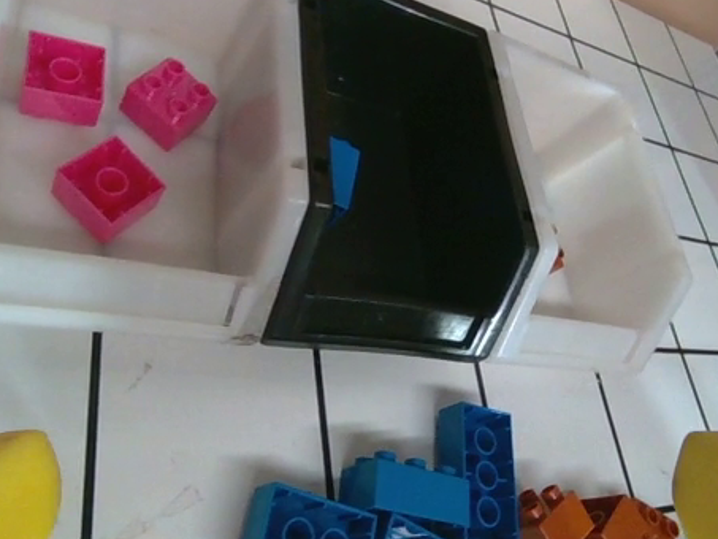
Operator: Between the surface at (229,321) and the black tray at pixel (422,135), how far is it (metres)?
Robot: About 0.187 m
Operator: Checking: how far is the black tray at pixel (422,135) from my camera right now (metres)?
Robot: About 0.376 m
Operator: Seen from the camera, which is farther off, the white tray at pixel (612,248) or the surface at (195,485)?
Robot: The white tray at pixel (612,248)
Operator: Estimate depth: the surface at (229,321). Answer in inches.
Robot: About 9.7 in
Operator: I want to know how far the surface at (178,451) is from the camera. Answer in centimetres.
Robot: About 25.3 cm
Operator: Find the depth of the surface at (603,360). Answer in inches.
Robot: About 14.2 in
